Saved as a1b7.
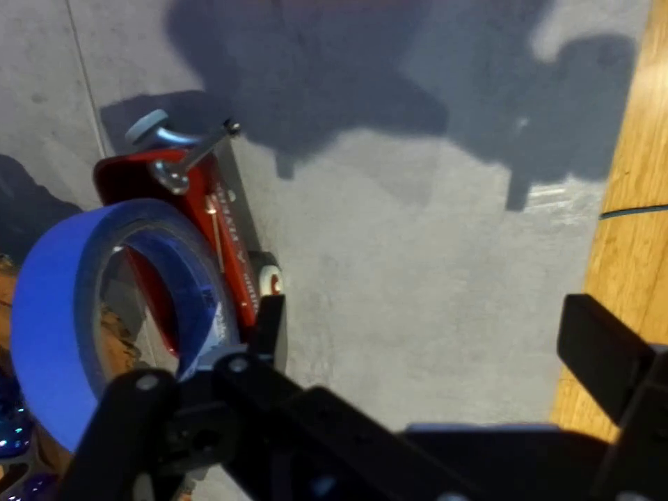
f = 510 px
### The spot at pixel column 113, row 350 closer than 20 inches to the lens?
Yes

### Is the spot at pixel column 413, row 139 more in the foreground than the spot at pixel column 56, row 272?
No

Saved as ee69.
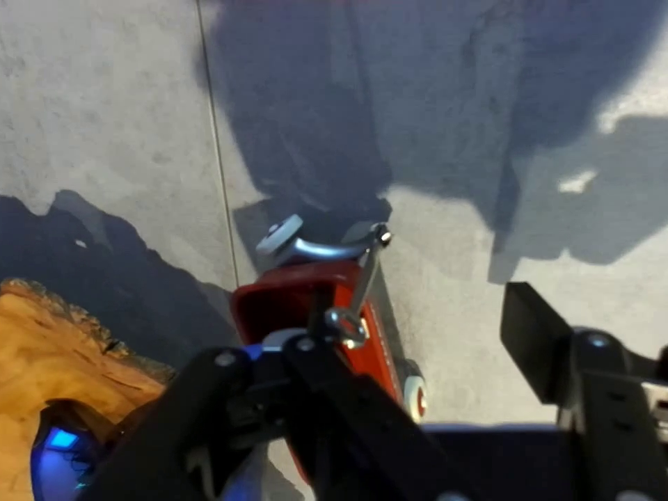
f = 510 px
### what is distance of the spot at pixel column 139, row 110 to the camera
7.9 inches

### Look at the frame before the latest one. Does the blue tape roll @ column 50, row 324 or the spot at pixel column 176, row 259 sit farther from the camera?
The spot at pixel column 176, row 259

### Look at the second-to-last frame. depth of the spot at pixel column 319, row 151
8.7 inches

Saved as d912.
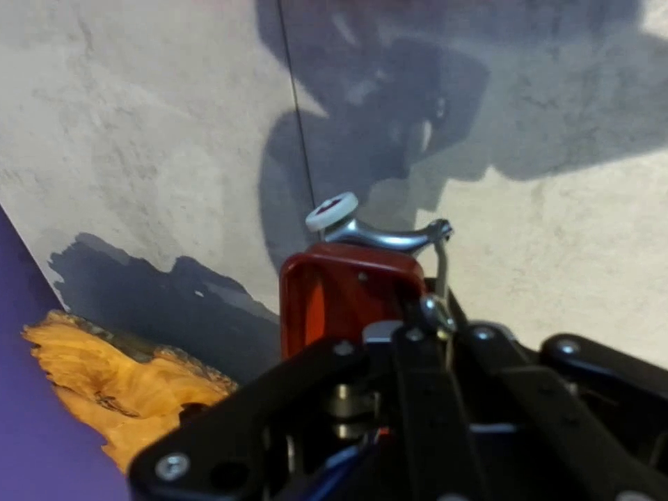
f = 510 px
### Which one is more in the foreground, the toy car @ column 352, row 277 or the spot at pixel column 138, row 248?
The toy car @ column 352, row 277

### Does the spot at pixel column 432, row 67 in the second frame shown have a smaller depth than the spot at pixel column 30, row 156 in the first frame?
Yes

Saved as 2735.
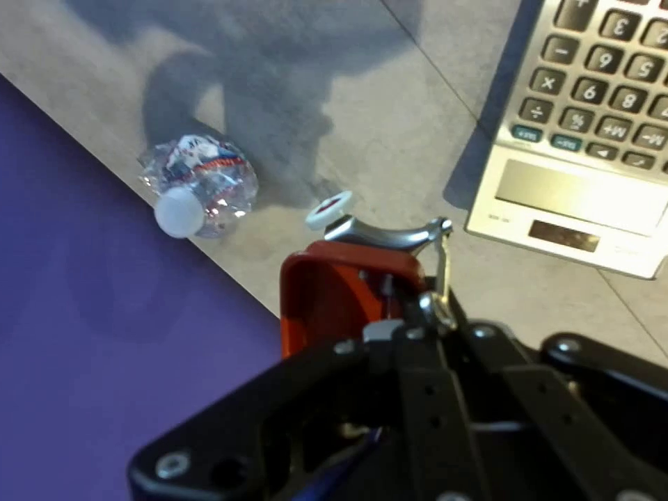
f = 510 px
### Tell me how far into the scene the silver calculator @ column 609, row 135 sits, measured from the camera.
9.6 inches

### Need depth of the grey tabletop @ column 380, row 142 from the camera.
11.6 inches

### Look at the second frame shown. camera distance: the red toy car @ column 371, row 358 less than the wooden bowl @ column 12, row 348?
Yes

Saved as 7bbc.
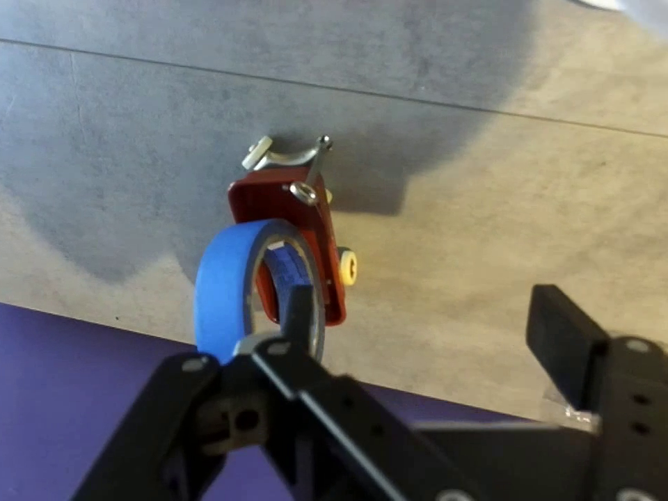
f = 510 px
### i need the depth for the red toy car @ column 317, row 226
10.1 inches

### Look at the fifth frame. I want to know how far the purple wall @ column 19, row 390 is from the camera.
16.0 inches

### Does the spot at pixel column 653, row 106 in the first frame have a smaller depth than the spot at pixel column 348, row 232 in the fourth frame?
No

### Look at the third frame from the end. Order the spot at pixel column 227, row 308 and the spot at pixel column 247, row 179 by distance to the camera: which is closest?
The spot at pixel column 247, row 179

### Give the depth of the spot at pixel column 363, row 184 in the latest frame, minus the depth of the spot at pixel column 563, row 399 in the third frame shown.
7.5 inches

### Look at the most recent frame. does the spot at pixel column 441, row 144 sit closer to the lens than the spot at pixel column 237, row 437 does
No

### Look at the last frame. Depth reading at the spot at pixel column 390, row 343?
14.1 inches

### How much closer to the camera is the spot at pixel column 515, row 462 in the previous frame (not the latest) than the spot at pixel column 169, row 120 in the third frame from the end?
5.5 inches

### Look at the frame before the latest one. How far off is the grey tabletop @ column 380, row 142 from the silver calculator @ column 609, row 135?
4.5 inches

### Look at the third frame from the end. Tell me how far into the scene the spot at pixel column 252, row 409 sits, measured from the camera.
3.9 inches

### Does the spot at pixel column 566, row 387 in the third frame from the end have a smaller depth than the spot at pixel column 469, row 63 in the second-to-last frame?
Yes

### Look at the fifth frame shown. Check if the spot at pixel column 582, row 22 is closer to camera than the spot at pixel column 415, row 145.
Yes

